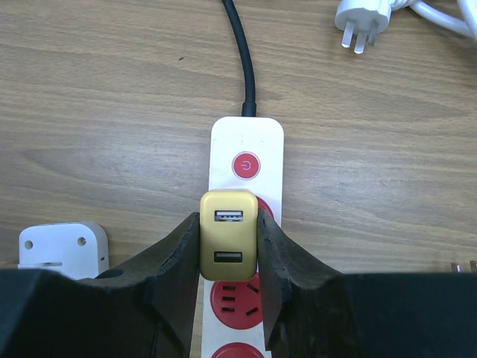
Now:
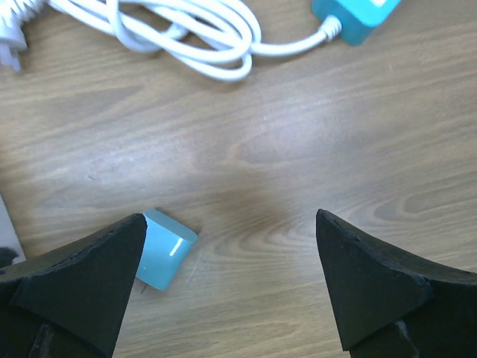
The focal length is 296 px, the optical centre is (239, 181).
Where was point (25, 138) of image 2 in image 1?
[329, 118]
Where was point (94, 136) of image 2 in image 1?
[400, 143]
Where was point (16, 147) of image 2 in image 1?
[316, 123]
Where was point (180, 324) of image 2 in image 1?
out of view
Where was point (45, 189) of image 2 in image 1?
[329, 176]
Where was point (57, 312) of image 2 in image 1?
on the gripper
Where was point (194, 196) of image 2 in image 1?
out of view
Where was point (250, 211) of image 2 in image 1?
out of view
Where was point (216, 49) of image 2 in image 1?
out of view
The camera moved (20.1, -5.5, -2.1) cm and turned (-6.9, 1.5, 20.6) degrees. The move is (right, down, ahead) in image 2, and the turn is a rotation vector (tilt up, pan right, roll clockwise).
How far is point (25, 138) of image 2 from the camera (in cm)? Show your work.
Same point in image 1: (329, 118)
Lens distortion: small
With the camera's turn undone = (329, 118) rotated by (6.9, -1.5, -20.6) degrees = (289, 53)
Disparity in x = 289 − 25 = 264 px
Pixels from centre = 289 − 239 = 50 px
Depth = (focal length × move right − pixels from centre × move ahead) / disparity = (296 × 20.1 − 50 × (-2.1)) / 264 = (5949.6 − (-105)) / 264 = 6054.6 / 264 = 22.9 cm
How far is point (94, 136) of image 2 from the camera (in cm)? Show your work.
Same point in image 1: (400, 143)
Lens distortion: small
With the camera's turn undone = (400, 143) rotated by (6.9, -1.5, -20.6) degrees = (365, 53)
Disparity in x = 365 − 94 = 271 px
Pixels from centre = 365 − 239 = 126 px
Depth = (focal length × move right − pixels from centre × move ahead) / disparity = (296 × 20.1 − 126 × (-2.1)) / 271 = (5949.6 − (-264.6)) / 271 = 6214.2 / 271 = 22.9 cm
